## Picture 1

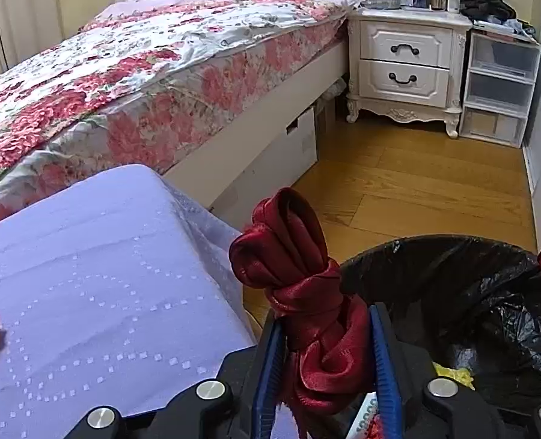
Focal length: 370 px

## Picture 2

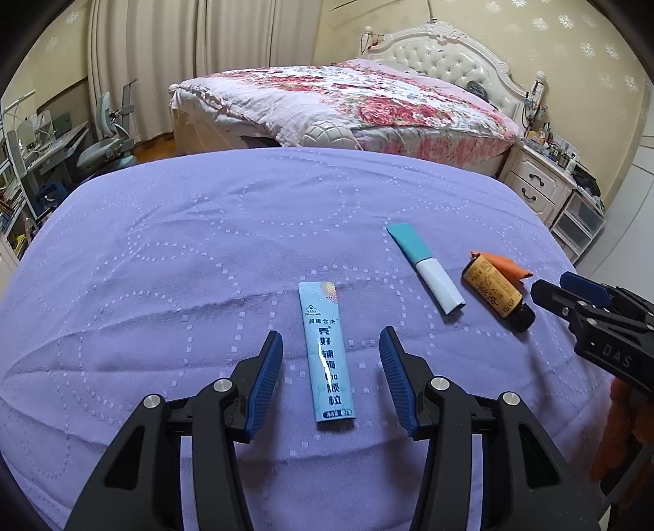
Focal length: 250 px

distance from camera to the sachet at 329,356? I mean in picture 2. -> 12.3 cm.
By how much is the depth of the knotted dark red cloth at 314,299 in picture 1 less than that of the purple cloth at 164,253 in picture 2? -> 6.2 cm.
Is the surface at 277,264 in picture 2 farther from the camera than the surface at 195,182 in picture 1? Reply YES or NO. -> NO.
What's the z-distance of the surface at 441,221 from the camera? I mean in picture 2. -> 22.5 cm.
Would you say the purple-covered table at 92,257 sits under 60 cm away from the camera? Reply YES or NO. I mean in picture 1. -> YES.
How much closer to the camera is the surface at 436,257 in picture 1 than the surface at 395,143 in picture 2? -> 20.4 cm.
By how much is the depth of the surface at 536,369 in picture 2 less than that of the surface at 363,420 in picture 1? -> 12.4 cm.
